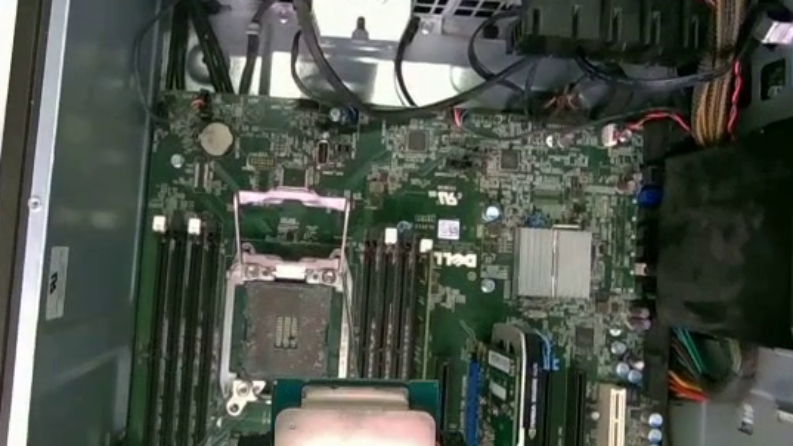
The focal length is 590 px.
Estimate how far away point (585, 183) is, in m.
0.363
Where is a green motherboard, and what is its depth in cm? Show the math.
Location: (321, 242)
Edges: (139, 294), (641, 320)
Apparent size = sqrt((641 - 139)^2 + (320 - 294)^2) = 503 px
Physical size ≈ 30.4 cm
Distance from the camera = focal length * physical size / apparent size = 590 * 30.4 / 503 = 35.7 cm
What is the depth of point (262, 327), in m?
0.352
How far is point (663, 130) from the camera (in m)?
0.346
